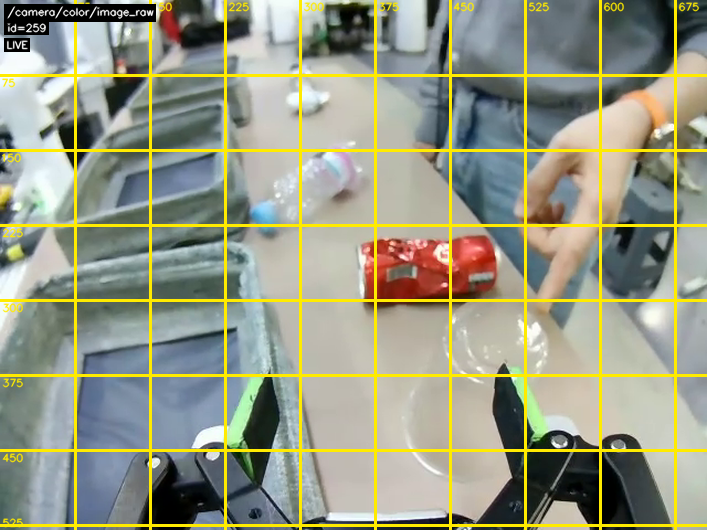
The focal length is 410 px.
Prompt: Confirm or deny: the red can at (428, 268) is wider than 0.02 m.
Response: Yes.

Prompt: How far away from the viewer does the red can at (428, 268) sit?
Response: About 0.343 m.

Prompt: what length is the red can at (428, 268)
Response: About 0.121 m.

